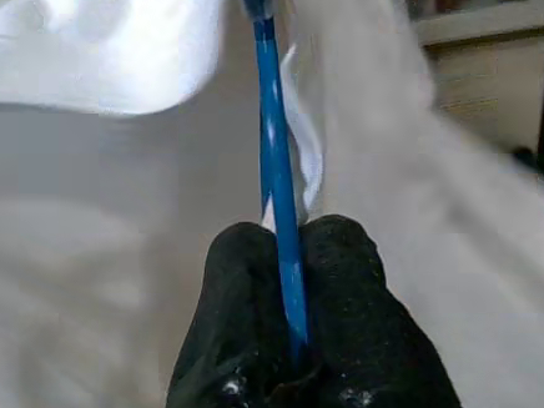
Report the depth value at the spot at pixel (359,228).
(1) 30 millimeters
(2) 86 millimeters
(3) 50 millimeters
(4) 147 millimeters
(2) 86 millimeters
What depth would a depth sensor at the camera report for the spot at pixel (277,109)?
(1) 774 millimeters
(2) 171 millimeters
(3) 363 millimeters
(4) 80 millimeters
(4) 80 millimeters
how far between the spot at pixel (359,228) and the spot at pixel (280,94)
(1) 102 millimeters
(2) 26 millimeters
(3) 52 millimeters
(2) 26 millimeters
How far apart are the spot at pixel (277,109) and the spot at pixel (255,361) in real space, point to point?
(1) 39 millimeters
(2) 11 millimeters
(3) 76 millimeters
(4) 20 millimeters
(1) 39 millimeters
Is the spot at pixel (280,94) or is the spot at pixel (255,361) the farther one from the camera?
(1) the spot at pixel (280,94)
(2) the spot at pixel (255,361)
(1) the spot at pixel (280,94)
Tell me if the spot at pixel (287,374) is nearer to the camera than 80 millimeters.
(1) Yes
(2) No
(1) Yes
How far off is the spot at pixel (220,312) from whoever took this picture?
(1) 66 millimeters
(2) 36 millimeters
(1) 66 millimeters
Judge whether the spot at pixel (426,338) lies more than 30 millimeters away from the camera.
(1) Yes
(2) No
(1) Yes
